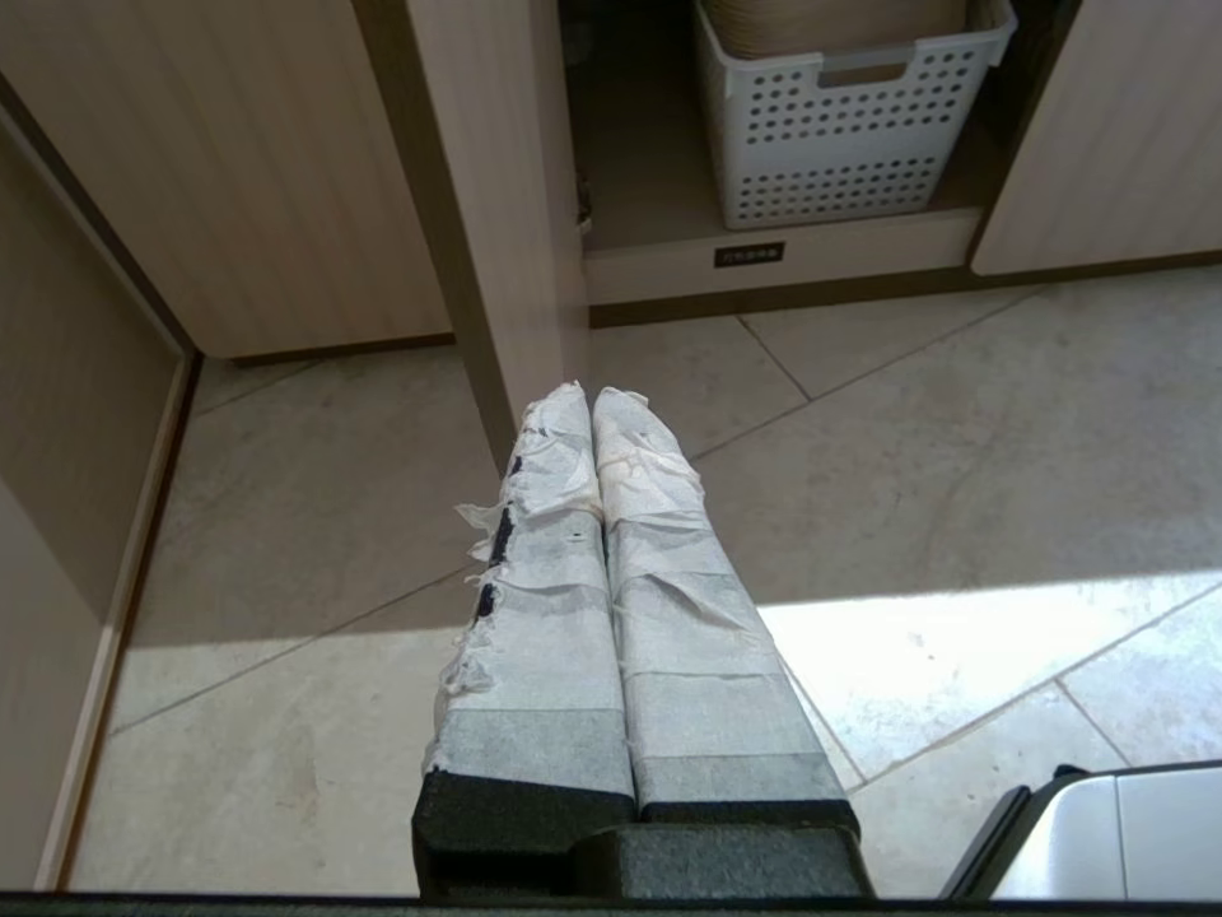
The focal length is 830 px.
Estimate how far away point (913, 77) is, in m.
0.747
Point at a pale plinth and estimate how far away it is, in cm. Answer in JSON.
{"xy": [852, 247], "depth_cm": 86.4}
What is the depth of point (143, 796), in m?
0.739
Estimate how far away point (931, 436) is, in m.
0.828
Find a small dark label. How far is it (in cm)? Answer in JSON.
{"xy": [747, 254], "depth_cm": 86.3}
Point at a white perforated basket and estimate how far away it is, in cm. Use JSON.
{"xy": [836, 140], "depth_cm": 81.4}
